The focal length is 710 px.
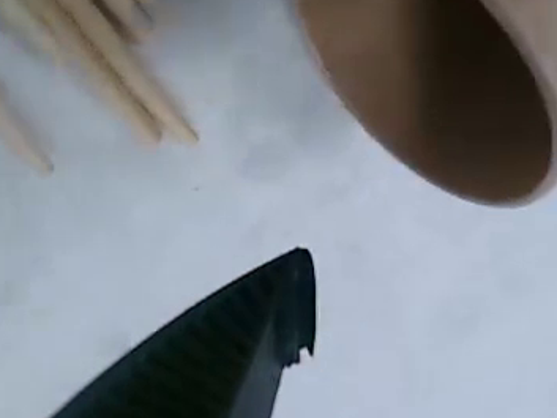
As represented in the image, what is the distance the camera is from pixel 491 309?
227 millimetres

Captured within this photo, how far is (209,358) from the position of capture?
0.347 ft

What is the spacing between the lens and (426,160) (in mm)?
171

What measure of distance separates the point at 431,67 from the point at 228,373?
10.9 centimetres

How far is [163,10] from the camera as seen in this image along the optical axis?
0.17 m

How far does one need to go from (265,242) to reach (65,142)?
0.186 ft

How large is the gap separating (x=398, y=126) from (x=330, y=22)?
0.102 ft

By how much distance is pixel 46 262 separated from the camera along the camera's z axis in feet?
0.57

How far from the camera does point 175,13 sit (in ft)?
0.55

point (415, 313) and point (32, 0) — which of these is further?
point (415, 313)

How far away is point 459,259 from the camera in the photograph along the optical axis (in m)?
0.22

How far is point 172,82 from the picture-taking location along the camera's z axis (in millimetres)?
171

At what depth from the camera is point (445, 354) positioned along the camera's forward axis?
224 mm

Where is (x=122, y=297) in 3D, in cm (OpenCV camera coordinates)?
(-3.8, 2.1, 18.2)

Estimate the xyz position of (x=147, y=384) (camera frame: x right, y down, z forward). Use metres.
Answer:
(-0.017, 0.023, 0.100)

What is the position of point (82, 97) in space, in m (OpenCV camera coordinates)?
(-0.044, -0.026, 0.165)

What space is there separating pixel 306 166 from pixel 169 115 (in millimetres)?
40

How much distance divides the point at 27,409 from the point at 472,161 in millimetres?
121

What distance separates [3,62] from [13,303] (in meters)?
0.06
